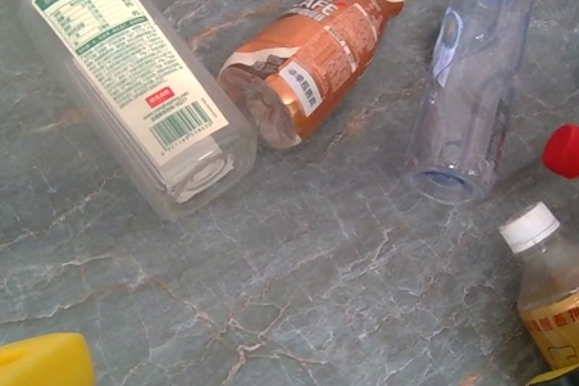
Prompt: To head to the white-capped amber bottle located at (x=570, y=298), should the red-capped bottle located at (x=570, y=151) move down or up in the image?
Response: Down.

Prompt: From the red-capped bottle located at (x=570, y=151), is the gripper toward the left or right edge of the image?
Response: Left.

Prompt: Is the end effector's horizontal position to the right of the white-capped amber bottle located at (x=570, y=298)?
Response: No.

